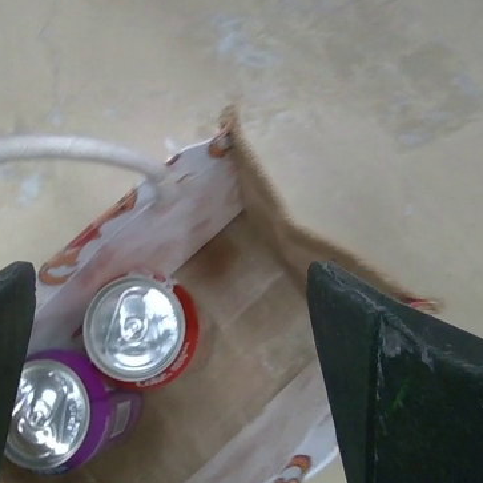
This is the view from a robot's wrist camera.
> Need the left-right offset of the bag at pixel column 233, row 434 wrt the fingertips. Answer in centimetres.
4.1 centimetres to the right or so.
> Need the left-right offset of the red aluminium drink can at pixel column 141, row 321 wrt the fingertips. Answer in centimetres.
1.6 centimetres to the left or so.
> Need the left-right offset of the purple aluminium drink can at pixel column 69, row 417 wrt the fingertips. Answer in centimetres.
5.3 centimetres to the left or so.
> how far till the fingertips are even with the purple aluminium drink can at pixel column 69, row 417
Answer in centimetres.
0.5 centimetres along the approach axis.
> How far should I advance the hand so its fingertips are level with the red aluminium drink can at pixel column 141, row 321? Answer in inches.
It's 1.9 inches.
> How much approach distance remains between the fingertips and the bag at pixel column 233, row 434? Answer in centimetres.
Around 2.5 centimetres forward.
